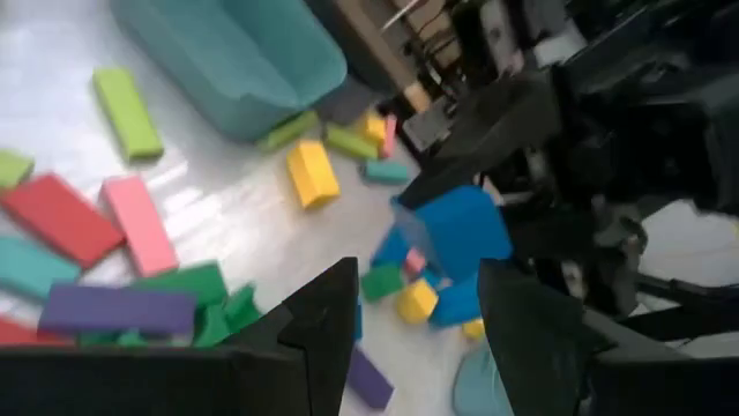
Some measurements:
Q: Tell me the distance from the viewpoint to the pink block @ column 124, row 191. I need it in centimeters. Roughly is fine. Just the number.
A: 26
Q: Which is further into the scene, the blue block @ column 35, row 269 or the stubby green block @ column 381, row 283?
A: stubby green block
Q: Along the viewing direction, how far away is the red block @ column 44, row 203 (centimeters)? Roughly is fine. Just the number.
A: 23
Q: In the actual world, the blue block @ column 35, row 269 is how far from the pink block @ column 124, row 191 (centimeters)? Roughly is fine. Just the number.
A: 7
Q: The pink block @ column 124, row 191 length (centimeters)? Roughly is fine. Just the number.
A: 7
